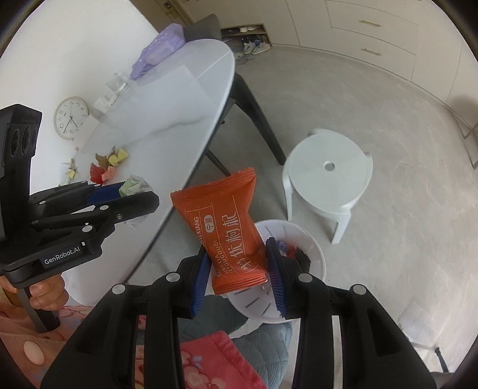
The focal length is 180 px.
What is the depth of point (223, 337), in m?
0.21
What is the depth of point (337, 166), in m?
0.51
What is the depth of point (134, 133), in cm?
44.6
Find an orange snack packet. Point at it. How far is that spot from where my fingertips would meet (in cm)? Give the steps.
Where the fingertips would meet: pixel (239, 248), depth ≈ 12.9 cm
Orange snack packet: pixel (227, 230), depth ≈ 10.5 cm
Ahead = object depth − fingertip depth = 10.5 − 12.9 = -2.4 cm
Right of the fingertips ≈ -0.7 cm
Down from the fingertips ≈ -1.7 cm
Straight-line distance = √(ahead² + right² + down²) = √((-2.4)² + (-0.7)² + (-1.7)²) = 3.0 cm
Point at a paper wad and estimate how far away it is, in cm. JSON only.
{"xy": [134, 184], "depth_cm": 14.7}
